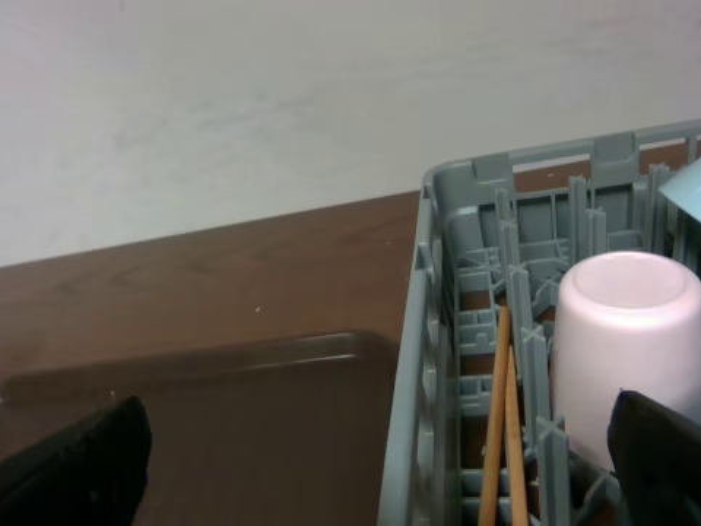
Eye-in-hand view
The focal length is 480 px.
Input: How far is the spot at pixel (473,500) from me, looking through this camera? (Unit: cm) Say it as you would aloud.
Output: twenty-three centimetres
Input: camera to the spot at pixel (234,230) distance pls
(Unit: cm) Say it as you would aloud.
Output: sixty-five centimetres
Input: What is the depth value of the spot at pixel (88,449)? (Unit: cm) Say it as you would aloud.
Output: eight centimetres
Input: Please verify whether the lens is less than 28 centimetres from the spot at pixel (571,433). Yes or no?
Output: yes
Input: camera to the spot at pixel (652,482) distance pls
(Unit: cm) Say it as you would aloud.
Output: eight centimetres
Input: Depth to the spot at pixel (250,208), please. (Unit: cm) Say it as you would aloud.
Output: sixty-five centimetres
